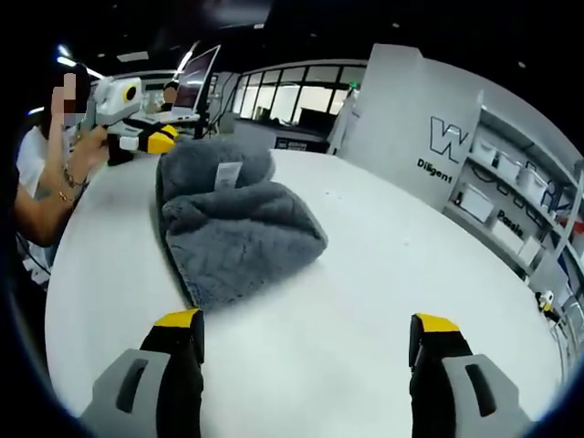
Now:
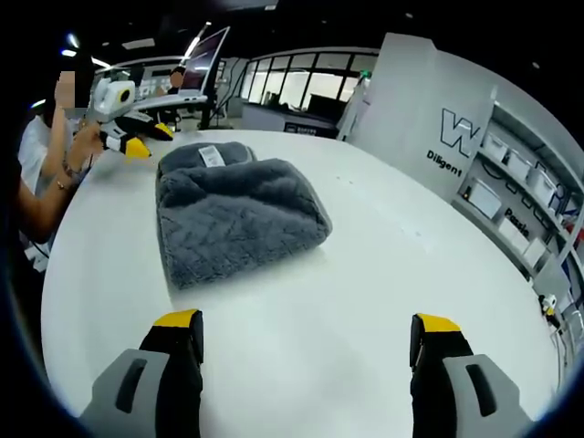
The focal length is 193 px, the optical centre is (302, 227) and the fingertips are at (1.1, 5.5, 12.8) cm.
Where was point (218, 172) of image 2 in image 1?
[219, 198]
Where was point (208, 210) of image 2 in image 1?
[216, 236]
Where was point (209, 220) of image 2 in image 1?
[221, 246]
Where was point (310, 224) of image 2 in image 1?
[308, 241]
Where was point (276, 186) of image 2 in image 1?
[273, 208]
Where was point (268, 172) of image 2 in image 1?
[265, 195]
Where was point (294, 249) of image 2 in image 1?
[294, 265]
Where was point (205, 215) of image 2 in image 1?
[216, 242]
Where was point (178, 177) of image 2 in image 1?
[182, 205]
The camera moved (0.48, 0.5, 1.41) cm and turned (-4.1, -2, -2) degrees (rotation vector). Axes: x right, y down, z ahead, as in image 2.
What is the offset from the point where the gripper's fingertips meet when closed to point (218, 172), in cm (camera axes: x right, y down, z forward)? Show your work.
Match in image 1: (219, 198)
Lens distortion: small
With the camera's turn undone = (219, 198) rotated by (4.1, 2, 2) degrees = (227, 181)
Shift in x = 227 - 218 = 9 px, too small to triangulate
Estimated depth ≈ 19.6 cm
Right of the camera ≈ -9.5 cm
Down from the camera ≈ -6.1 cm
Offset = (right, down, depth) - fingertips = (-9.5, -6.1, 19.6) - (1.1, 5.5, 12.8) = (-10.6, -11.6, 6.8) cm
Between the fingers? no
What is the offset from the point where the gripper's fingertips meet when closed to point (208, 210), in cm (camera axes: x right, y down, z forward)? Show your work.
Match in image 1: (216, 236)
Lens distortion: too large to triangulate
Estimated depth ≈ 17.1 cm
Right of the camera ≈ -9.1 cm
Down from the camera ≈ -1.6 cm
Offset = (right, down, depth) - fingertips = (-9.1, -1.6, 17.1) - (1.1, 5.5, 12.8) = (-10.2, -7.1, 4.3) cm
Between the fingers? no
